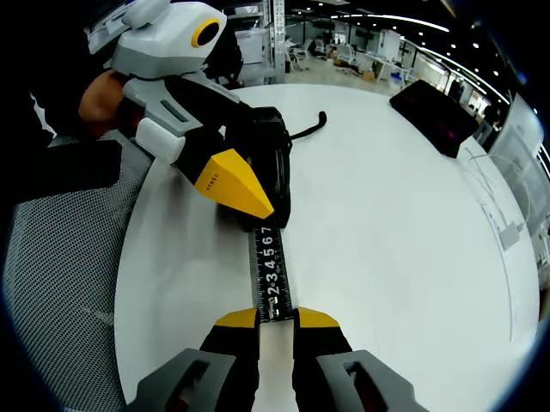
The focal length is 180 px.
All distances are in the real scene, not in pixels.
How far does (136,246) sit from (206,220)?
9.2 centimetres

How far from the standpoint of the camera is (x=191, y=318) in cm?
12.1

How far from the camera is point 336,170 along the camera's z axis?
0.200 meters

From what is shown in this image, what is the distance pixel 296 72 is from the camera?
273.8cm

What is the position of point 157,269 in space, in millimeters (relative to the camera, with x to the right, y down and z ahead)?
(-115, 49, 143)

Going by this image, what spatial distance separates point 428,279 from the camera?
0.126 metres

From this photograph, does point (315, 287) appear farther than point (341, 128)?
No

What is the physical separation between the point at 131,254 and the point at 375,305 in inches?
9.66

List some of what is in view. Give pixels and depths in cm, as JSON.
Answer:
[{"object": "tape measure", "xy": [277, 162], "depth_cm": 12.7}, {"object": "blade", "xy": [272, 273], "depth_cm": 12.2}, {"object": "table", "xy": [387, 223], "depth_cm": 16.1}]

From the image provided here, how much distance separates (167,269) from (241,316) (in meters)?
0.101

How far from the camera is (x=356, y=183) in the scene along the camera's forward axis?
0.619ft

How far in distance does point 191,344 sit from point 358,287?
145 mm

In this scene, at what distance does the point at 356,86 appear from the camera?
2.337 meters

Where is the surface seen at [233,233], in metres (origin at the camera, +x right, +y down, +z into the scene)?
(-0.041, 0.014, 0.163)

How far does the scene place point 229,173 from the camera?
99mm

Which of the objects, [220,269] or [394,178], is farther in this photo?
[394,178]

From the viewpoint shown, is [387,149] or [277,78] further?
[277,78]

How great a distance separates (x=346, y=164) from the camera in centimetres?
20.5
